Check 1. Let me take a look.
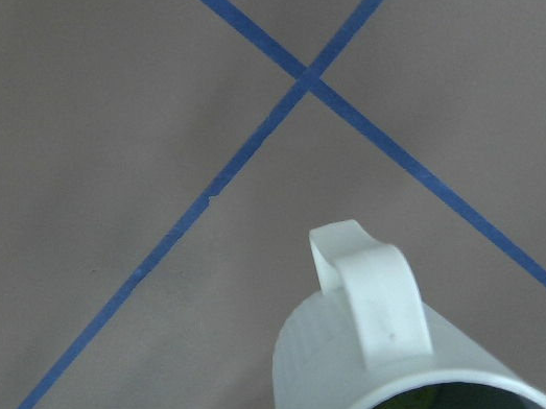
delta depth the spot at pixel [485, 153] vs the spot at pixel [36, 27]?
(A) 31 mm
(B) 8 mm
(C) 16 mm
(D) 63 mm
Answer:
D
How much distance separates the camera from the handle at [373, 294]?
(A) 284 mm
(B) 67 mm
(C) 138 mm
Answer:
C
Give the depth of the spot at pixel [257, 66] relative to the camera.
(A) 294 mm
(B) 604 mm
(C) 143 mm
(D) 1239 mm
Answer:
A
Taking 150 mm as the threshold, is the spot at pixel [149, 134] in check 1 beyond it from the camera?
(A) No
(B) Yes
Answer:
B
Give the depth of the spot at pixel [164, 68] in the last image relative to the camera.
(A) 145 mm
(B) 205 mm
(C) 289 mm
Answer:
C
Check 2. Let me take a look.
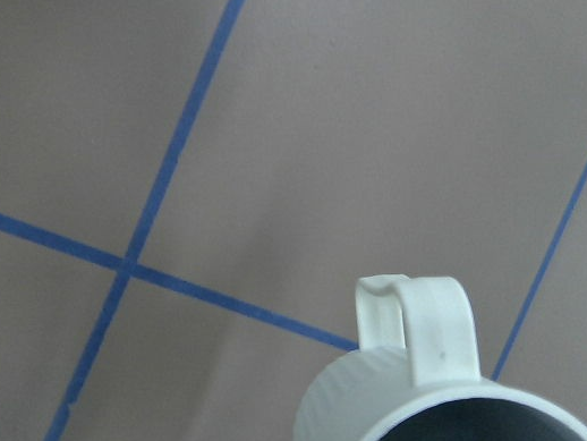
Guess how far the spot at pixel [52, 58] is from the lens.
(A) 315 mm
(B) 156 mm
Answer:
A
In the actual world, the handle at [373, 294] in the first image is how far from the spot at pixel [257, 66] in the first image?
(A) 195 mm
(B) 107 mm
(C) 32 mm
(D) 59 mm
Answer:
A
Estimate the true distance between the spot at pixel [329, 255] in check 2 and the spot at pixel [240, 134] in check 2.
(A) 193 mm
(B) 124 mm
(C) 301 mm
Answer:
B
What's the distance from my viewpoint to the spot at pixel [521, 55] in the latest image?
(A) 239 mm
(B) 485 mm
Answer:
B
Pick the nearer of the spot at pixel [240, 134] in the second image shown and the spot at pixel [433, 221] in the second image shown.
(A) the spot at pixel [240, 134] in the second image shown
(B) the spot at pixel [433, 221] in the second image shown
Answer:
A
